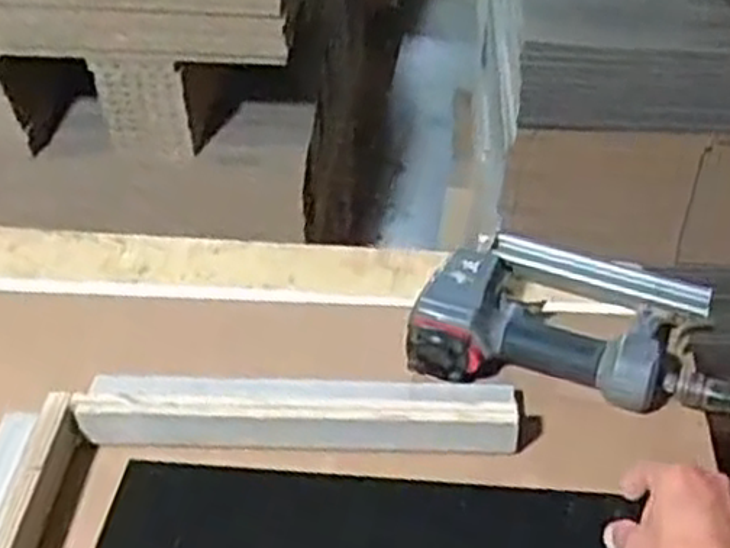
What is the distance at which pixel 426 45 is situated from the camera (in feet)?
7.56

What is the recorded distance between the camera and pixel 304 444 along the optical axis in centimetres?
75.1

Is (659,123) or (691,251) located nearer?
(659,123)

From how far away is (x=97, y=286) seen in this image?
2.892ft

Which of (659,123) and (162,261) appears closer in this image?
(162,261)

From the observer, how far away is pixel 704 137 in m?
1.22

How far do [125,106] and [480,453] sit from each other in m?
0.80

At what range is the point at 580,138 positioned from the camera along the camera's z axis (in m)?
1.26

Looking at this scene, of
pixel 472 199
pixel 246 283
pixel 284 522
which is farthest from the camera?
pixel 472 199

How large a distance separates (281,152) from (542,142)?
0.38 meters

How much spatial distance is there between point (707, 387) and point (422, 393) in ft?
0.71

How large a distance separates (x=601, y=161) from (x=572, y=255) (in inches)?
19.44

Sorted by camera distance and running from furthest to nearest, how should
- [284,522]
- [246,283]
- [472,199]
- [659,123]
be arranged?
[472,199] > [659,123] > [246,283] > [284,522]

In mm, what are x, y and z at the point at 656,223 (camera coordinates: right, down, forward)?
(421, -71, 1367)

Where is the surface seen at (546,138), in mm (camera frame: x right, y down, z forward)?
(241, -179, 1265)

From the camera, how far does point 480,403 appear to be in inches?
28.58

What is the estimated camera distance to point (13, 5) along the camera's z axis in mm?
1226

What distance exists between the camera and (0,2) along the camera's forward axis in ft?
4.03

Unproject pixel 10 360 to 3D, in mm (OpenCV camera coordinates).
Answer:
(-290, 69, 864)

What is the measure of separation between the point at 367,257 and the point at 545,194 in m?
0.53

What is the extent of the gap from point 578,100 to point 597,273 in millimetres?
431

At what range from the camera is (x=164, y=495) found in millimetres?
725

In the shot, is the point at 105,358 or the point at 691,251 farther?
the point at 691,251
